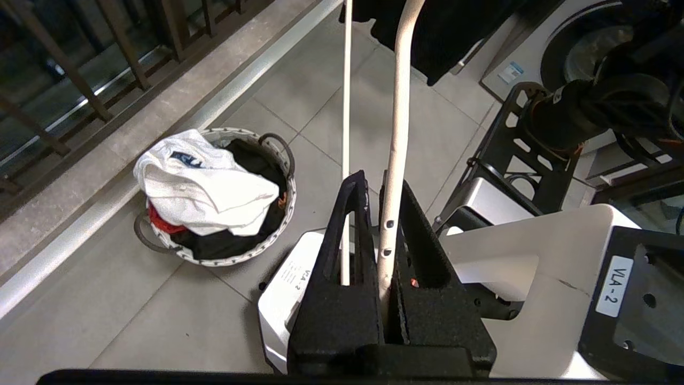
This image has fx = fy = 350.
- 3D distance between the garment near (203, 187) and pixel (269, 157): 0.23 m.
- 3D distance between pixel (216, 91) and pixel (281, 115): 0.33 m.
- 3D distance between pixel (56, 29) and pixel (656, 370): 0.92 m.
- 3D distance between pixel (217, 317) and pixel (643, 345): 1.12 m.
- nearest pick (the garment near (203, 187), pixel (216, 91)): The garment near (203, 187).
